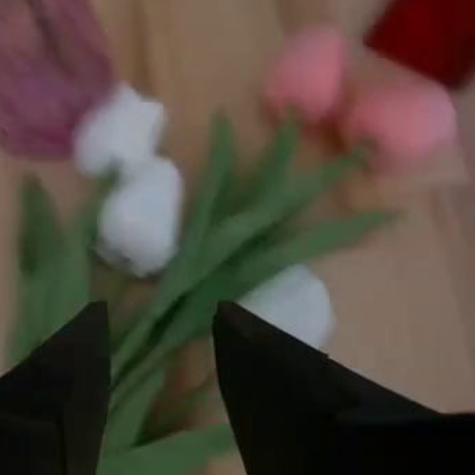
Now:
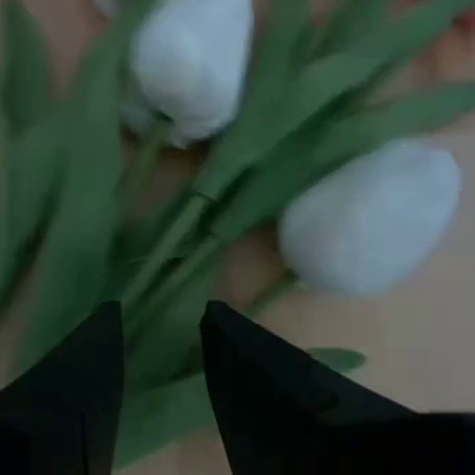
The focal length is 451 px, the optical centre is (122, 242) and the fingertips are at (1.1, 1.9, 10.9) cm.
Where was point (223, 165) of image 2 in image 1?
[165, 294]
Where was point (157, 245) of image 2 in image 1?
[121, 347]
